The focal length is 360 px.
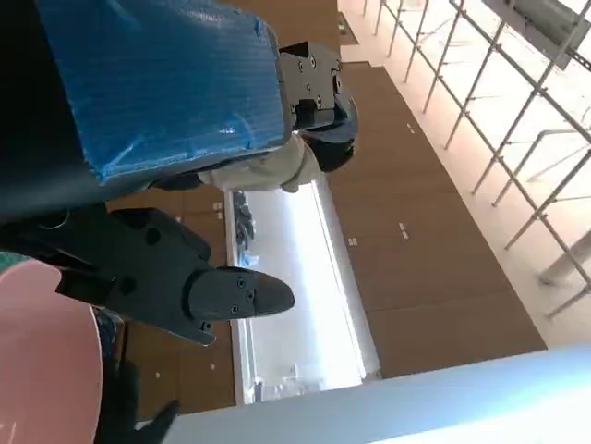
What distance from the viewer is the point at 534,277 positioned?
2423 millimetres

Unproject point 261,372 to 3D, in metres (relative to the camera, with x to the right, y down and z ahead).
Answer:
(-0.180, 0.817, 1.997)

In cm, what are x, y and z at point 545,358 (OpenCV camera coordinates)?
(77.9, 41.5, 111.2)

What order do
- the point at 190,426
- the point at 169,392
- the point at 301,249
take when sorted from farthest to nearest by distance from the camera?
1. the point at 301,249
2. the point at 169,392
3. the point at 190,426

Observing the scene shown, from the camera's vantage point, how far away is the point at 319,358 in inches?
80.52

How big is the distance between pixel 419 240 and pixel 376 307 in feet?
1.887

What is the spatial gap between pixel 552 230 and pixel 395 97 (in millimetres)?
1668

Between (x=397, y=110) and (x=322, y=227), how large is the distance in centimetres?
138.8

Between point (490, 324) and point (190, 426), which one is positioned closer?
point (190, 426)

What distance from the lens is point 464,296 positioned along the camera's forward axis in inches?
83.55

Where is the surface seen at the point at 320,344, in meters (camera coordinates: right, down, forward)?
(0.154, 0.692, 2.088)

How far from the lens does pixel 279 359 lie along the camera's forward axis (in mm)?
2039

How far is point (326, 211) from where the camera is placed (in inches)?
99.48

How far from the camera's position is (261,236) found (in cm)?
253.5

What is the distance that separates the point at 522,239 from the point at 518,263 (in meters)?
0.210

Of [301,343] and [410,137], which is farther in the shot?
[410,137]

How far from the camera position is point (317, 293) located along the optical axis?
227.2 cm

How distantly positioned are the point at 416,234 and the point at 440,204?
1.079ft

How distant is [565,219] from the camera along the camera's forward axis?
8.291ft

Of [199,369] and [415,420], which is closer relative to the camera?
[415,420]

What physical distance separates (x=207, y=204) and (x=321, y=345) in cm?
120.7

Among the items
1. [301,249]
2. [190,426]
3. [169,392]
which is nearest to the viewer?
[190,426]

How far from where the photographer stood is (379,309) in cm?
208.8
